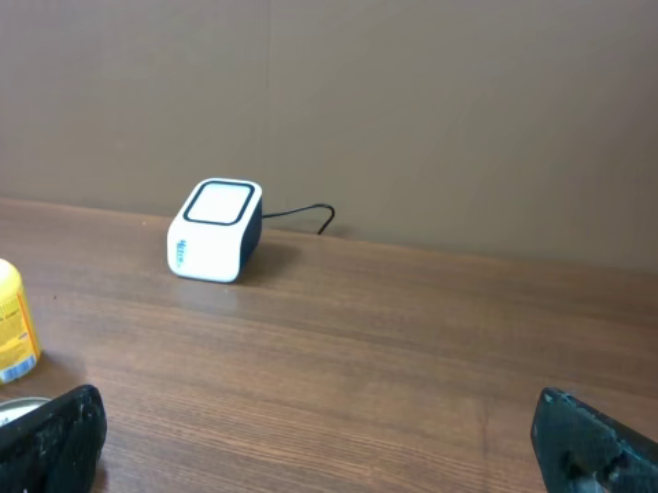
Query: Order the surface at [343, 136] and the surface at [174, 443] by distance to the camera: which is closest?
Result: the surface at [174, 443]
Query: Looking at this photo, what's the depth of the surface at [569, 186] in centimeters?
Result: 57.9 cm
Query: Please tell me the depth of the surface at [58, 407] as seen from the camera. [centimeters]
Result: 7.9 cm
Query: How far from the camera would you say the surface at [4, 158] is in centimeters?
Result: 72.1 cm
